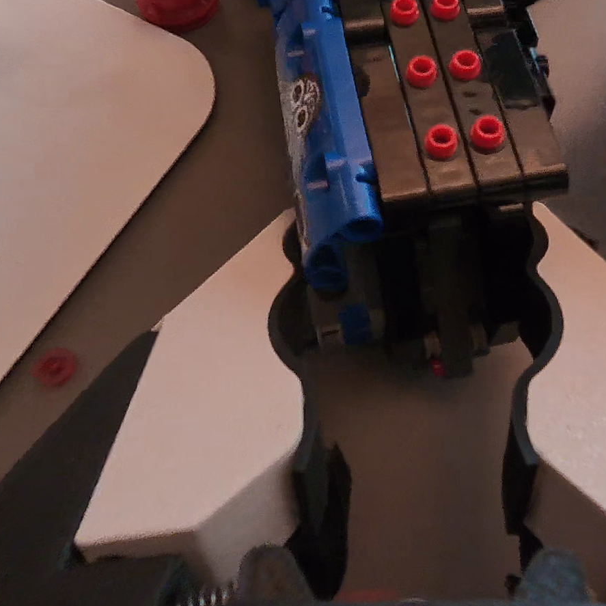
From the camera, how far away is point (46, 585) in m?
0.067

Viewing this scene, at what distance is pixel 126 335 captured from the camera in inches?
7.35

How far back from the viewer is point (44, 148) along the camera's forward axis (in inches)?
8.22

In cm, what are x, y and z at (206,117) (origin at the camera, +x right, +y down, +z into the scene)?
(-3.1, -6.7, 20.3)

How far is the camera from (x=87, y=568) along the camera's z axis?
68mm

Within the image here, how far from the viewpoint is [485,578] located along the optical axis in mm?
148

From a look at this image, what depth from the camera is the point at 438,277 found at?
10.6 centimetres

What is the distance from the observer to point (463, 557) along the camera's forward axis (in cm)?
15.0

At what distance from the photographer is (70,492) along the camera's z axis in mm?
76

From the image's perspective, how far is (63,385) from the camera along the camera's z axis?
18.6 cm
